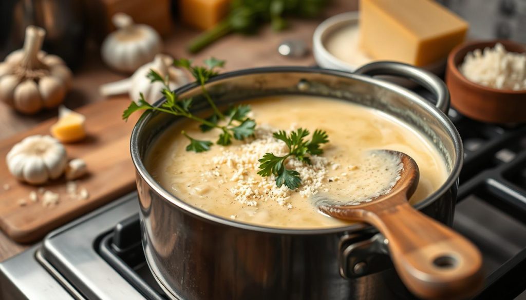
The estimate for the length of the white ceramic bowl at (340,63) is 136 mm.
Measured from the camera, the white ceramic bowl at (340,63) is 885 mm away.
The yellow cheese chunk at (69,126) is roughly 29 mm across.
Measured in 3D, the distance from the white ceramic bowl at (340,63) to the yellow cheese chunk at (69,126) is 262 mm.
